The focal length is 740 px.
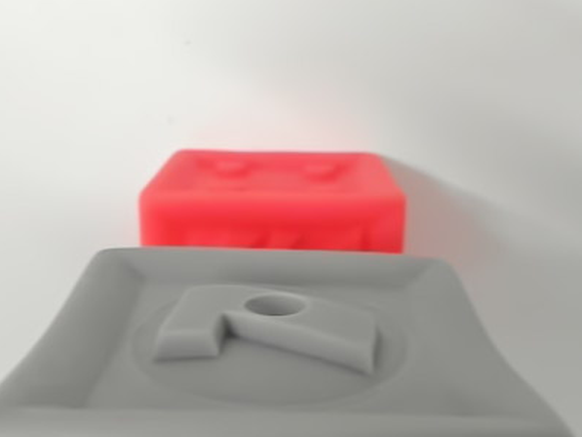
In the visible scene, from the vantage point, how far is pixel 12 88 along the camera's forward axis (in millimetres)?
190

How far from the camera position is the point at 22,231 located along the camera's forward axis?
200 millimetres

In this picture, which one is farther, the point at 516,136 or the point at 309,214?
the point at 516,136

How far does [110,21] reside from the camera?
0.611 ft

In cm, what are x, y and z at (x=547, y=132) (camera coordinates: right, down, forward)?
(6.7, -2.2, 19.4)

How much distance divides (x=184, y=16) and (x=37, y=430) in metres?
0.137

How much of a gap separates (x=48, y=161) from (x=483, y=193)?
0.115 metres

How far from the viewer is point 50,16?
0.186m

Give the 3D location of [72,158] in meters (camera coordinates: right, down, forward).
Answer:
(-0.057, -0.016, 0.195)

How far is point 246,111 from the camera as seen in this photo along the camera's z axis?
0.192m

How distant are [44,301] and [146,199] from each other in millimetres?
76

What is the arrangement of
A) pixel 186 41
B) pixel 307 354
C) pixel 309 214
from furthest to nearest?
pixel 186 41, pixel 309 214, pixel 307 354

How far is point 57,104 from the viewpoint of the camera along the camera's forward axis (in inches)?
7.53

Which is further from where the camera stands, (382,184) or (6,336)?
(6,336)

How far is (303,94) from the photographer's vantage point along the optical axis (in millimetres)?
191

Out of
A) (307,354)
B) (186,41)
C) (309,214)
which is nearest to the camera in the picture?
(307,354)

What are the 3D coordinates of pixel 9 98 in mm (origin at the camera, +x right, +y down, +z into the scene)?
(-72, -31, 191)

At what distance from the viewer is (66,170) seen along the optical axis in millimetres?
196

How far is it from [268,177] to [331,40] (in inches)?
1.77

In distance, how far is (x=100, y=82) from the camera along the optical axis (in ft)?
0.624

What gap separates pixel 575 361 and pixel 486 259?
0.135 ft
